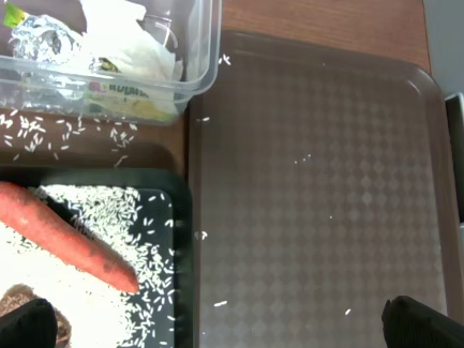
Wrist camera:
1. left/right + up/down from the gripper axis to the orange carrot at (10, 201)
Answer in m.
Left 0.153m, down 0.044m.
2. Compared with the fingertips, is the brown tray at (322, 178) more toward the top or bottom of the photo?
Top.
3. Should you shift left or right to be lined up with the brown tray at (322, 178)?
Right.
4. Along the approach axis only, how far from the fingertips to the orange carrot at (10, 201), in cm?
15.1cm.
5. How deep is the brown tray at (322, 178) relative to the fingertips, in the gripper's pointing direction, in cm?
25.6cm.
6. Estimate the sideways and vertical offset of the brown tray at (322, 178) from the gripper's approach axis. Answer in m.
Right 0.103m, down 0.071m.
